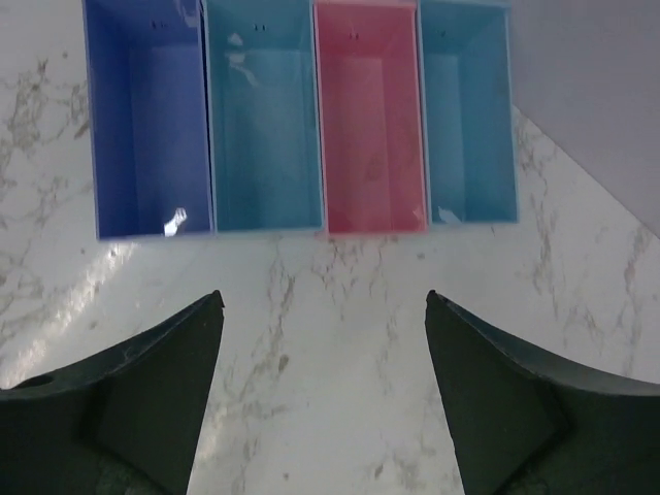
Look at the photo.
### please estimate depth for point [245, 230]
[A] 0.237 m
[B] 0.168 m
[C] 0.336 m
C

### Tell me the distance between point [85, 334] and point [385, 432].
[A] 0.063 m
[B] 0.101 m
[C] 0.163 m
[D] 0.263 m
D

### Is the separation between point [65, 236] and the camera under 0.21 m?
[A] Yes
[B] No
B

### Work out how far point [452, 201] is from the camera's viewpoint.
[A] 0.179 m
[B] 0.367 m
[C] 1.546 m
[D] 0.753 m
B

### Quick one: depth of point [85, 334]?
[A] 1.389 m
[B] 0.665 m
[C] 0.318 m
C

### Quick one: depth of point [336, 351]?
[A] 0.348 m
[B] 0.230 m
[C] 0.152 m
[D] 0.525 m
A

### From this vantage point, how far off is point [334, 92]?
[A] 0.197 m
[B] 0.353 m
B

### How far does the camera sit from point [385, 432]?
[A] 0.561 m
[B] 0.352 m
B

